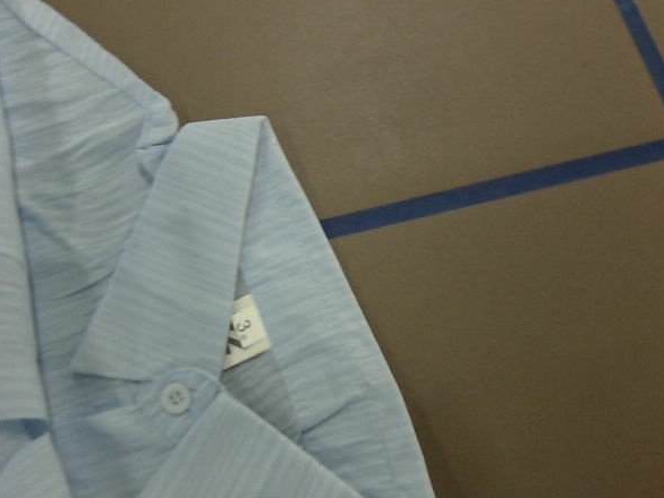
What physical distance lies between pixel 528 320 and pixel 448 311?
0.112 ft

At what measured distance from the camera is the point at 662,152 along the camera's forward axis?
24.7cm

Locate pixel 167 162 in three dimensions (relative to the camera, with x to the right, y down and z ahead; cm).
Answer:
(-7.7, -4.0, 24.2)

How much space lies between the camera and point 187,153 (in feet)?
0.797

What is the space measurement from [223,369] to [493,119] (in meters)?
0.170

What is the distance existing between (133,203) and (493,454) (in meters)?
0.189

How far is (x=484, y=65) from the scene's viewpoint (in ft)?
0.853

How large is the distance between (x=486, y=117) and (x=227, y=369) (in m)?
0.167

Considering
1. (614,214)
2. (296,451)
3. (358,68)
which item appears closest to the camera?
(296,451)

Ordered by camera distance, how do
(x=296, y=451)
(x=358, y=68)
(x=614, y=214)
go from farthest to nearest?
(x=358, y=68)
(x=614, y=214)
(x=296, y=451)

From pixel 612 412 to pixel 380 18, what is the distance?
21.2 cm

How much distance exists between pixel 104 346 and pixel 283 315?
0.076m

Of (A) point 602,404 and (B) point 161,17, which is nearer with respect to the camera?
(A) point 602,404

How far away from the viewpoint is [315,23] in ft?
0.877

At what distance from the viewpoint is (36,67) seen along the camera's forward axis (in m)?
0.262

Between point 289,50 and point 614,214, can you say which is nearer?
point 614,214

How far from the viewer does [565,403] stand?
8.50 inches

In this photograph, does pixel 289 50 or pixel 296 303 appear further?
pixel 289 50

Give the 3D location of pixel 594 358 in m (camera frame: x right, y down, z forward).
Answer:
(0.110, 0.046, 0.221)

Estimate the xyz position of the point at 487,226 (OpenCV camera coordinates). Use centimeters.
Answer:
(7.0, -1.0, 23.7)

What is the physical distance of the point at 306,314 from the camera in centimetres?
22.3

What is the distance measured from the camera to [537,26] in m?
0.266

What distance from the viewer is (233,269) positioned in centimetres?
22.8
